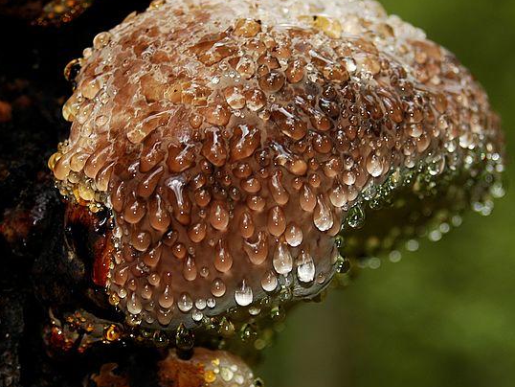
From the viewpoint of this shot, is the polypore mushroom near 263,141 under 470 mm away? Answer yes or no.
yes
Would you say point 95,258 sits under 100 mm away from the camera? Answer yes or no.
no
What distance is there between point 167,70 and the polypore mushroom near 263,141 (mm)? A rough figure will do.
25
